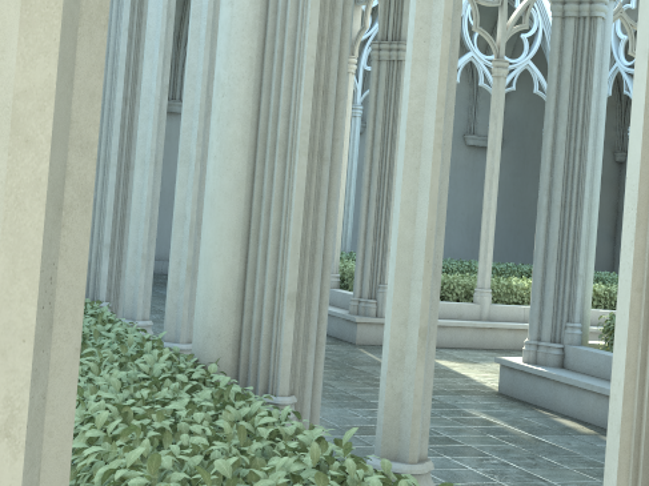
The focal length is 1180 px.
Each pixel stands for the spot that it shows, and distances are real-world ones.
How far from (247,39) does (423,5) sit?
61.9 inches

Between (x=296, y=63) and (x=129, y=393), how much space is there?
1735 millimetres

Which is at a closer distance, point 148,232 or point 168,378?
point 168,378

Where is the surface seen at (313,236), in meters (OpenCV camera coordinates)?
(-0.05, -0.03, 5.74)

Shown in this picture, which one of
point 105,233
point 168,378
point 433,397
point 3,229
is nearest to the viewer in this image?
point 3,229

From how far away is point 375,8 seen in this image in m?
28.6

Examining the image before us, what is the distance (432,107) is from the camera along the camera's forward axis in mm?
4200

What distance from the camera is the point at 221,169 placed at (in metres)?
5.64

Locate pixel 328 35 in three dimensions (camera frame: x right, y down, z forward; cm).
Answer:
(2, -100, 566)

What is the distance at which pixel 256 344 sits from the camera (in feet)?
18.4

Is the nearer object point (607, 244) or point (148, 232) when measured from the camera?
point (148, 232)

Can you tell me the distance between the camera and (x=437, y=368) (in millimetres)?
13720

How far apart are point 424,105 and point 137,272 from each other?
469 cm

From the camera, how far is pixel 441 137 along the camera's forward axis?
420 cm

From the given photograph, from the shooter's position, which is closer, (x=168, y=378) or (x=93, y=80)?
(x=93, y=80)

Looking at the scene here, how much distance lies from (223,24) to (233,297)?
4.30ft

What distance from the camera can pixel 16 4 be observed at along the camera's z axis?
1.56 m

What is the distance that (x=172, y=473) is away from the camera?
3.37m

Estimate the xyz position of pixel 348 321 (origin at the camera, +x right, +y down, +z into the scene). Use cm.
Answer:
(33, 105, 1593)

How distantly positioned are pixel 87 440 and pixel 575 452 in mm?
5884

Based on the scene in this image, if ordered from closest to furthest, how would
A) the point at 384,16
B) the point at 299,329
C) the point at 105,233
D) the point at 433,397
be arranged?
1. the point at 299,329
2. the point at 105,233
3. the point at 433,397
4. the point at 384,16

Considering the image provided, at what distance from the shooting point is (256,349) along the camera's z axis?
5614mm

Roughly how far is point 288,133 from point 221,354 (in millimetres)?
1094
